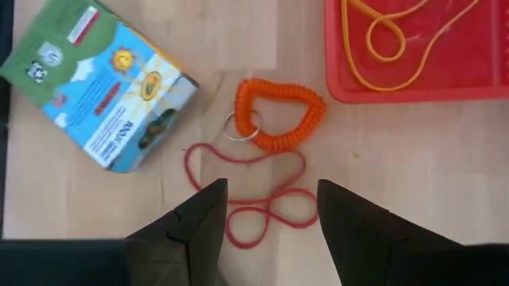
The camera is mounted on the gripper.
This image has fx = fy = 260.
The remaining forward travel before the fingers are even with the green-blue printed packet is 55 mm.
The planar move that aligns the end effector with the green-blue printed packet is 99 mm to the left and 34 mm up.
